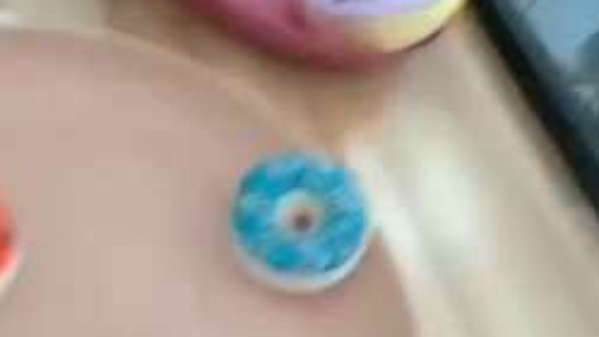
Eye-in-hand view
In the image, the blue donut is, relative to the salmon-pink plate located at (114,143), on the right.
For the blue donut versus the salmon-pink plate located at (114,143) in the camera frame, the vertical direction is down.
